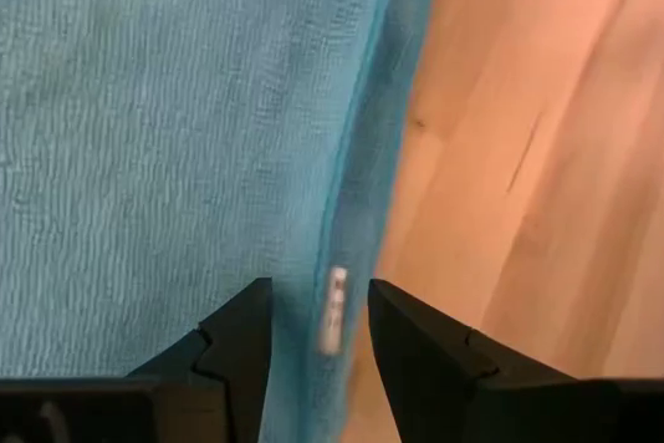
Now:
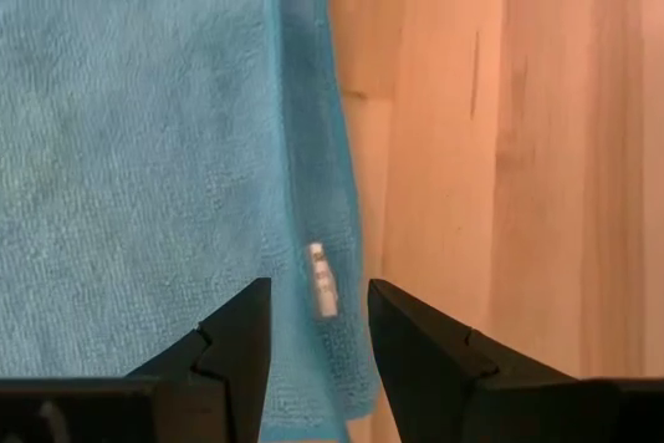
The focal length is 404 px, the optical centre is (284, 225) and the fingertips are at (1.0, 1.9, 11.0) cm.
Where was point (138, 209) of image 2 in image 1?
[151, 156]
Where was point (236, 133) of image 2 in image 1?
[289, 114]
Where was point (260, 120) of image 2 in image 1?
[322, 109]
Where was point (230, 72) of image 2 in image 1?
[308, 44]
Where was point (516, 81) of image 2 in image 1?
[556, 172]
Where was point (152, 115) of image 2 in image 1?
[206, 55]
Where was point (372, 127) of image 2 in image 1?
[418, 161]
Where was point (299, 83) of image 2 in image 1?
[371, 86]
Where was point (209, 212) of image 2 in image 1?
[230, 189]
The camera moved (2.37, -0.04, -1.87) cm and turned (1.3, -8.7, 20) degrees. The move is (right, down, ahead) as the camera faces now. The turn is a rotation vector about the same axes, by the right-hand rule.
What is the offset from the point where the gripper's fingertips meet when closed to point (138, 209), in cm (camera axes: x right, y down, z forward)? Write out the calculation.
Same point in image 1: (151, 156)
Lens distortion: small
Corrected for the turn = (151, 156) rotated by (-1.3, 8.7, -20) degrees = (202, 205)
Parallax in x = 202 - 138 = 64 px
Pixels from centre = 202 - 284 = -82 px
Depth = (focal length * move right - pixels from centre * move ahead) / parallax = (404 * 2.37 - (-82) * (-1.87)) / 64 = (957.48 - 153.34) / 64 = 804.14 / 64 = 12.6 cm
Right of the camera = (x - centre x) * depth / focal length = (138 - 284) * 12.6 / 404 = -4.6 cm
Down from the camera = (y - centre y) * depth / focal length = (209 - 225) * 12.6 / 404 = -0.5 cm
Offset = (right, down, depth) - fingertips = (-4.6, -0.5, 12.6) - (1.0, 1.9, 11.0) = (-5.6, -2.4, 1.6) cm
Would closing now pinch that exact spot? no
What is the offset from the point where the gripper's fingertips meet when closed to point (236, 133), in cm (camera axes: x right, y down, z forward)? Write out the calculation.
Same point in image 1: (289, 114)
Lens distortion: small
Corrected for the turn = (289, 114) rotated by (-1.3, 8.7, -20) degrees = (312, 117)
Parallax in x = 312 - 236 = 76 px
Pixels from centre = 312 - 284 = 28 px
Depth = (focal length * move right - pixels from centre * move ahead) / parallax = (404 * 2.37 - 28 * (-1.87)) / 76 = (957.48 - (-52.36)) / 76 = 1009.84 / 76 = 13.3 cm
Right of the camera = (x - centre x) * depth / focal length = (236 - 284) * 13.3 / 404 = -1.6 cm
Down from the camera = (y - centre y) * depth / focal length = (133 - 225) * 13.3 / 404 = -3.0 cm
Offset = (right, down, depth) - fingertips = (-1.6, -3.0, 13.3) - (1.0, 1.9, 11.0) = (-2.6, -4.9, 2.3) cm
Would closing now pinch that exact spot? no
